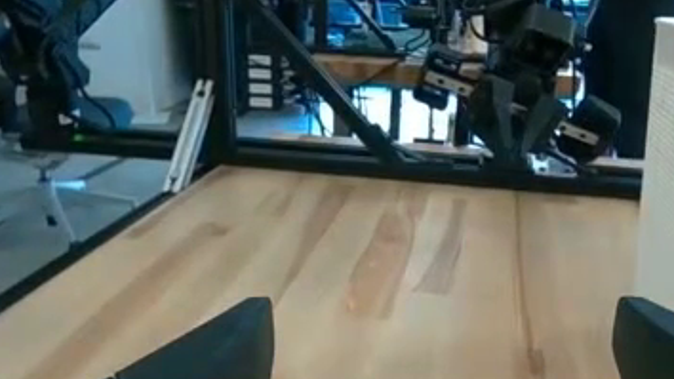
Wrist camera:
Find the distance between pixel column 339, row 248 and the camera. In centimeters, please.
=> 56.8 cm
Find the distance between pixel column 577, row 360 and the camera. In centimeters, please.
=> 38.4 cm
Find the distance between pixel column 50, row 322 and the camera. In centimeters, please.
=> 44.9 cm
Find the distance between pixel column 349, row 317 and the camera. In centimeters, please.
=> 44.8 cm
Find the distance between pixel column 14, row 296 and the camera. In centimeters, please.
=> 48.6 cm
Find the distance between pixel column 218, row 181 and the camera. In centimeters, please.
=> 74.8 cm
